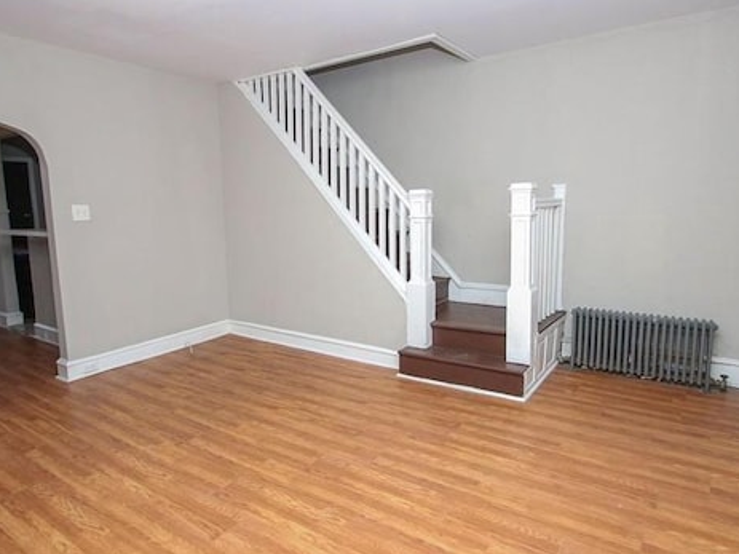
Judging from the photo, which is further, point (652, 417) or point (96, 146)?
point (96, 146)

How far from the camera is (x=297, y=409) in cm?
328

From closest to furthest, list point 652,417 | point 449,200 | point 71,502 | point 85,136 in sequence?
point 71,502 < point 652,417 < point 85,136 < point 449,200

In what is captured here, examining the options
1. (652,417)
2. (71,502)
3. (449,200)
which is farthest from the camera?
(449,200)

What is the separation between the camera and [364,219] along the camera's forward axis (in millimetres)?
4168

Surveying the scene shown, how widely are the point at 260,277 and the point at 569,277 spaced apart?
9.56 ft

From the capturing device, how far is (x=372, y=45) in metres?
3.73

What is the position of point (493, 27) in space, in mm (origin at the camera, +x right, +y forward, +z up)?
(909, 3472, 1830)

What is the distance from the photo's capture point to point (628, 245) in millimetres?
3832

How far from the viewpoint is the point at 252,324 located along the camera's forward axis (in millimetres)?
4989

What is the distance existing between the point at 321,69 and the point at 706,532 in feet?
14.4

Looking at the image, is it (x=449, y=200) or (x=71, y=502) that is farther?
(x=449, y=200)

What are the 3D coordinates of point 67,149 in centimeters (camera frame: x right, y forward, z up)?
(-241, 367, 102)

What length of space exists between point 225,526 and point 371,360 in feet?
7.33

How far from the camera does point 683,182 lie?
11.7 feet

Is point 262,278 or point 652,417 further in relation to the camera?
point 262,278

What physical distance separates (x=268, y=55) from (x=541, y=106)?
2335 mm

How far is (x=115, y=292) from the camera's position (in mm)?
4087

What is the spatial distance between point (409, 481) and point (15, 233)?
4.74 meters

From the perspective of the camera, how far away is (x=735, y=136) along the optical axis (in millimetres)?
3374

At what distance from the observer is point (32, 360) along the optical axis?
4.33 metres

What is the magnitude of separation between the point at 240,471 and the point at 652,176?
355cm

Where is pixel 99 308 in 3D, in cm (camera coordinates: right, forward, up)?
(-230, 397, -27)
